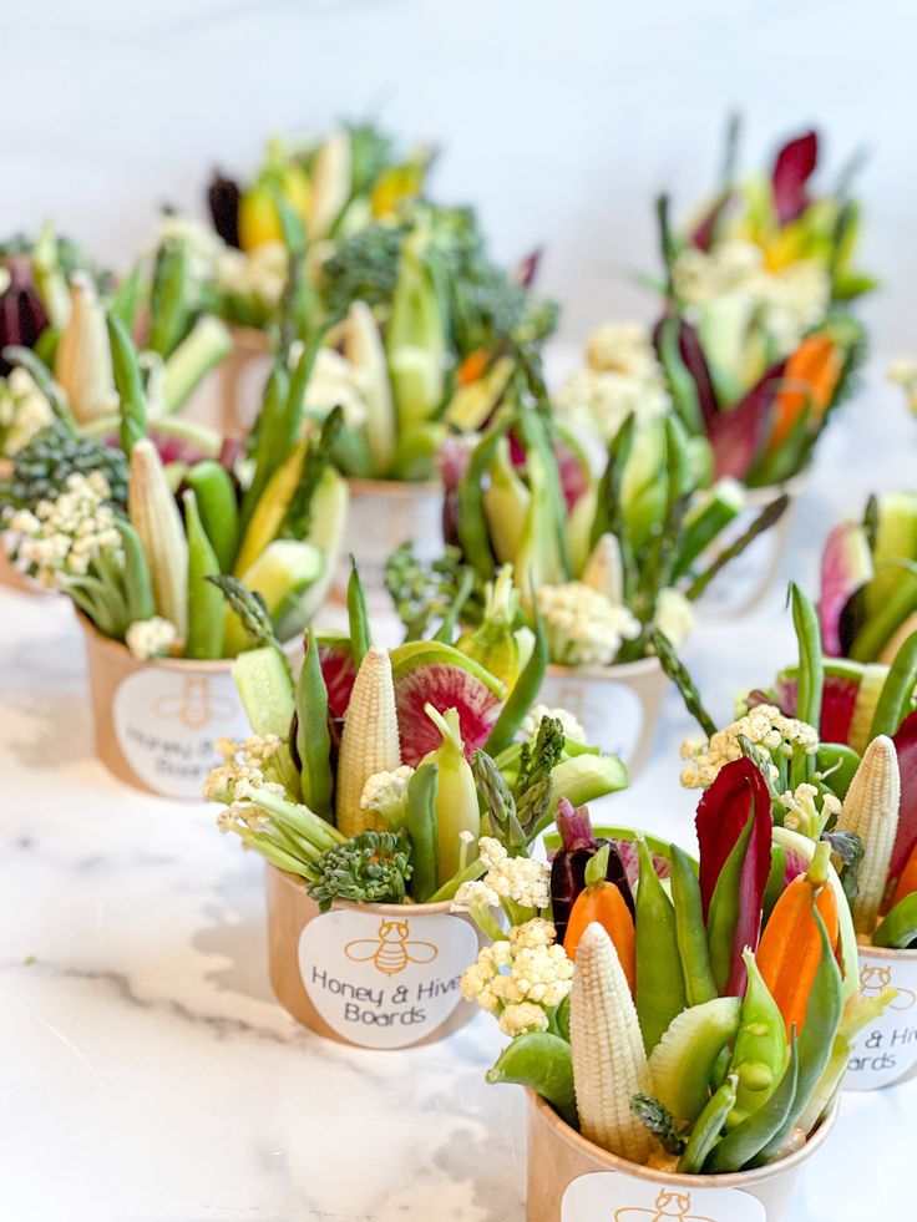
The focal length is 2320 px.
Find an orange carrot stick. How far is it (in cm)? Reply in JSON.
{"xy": [798, 938], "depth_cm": 70.5}
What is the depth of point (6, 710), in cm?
99.5
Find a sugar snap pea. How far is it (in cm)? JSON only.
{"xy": [655, 954], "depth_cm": 71.3}
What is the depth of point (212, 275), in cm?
123.5
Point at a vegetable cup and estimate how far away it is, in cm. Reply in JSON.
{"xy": [160, 714], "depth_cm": 90.8}
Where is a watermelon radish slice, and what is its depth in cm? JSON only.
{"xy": [841, 581], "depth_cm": 93.3}
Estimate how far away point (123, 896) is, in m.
0.880
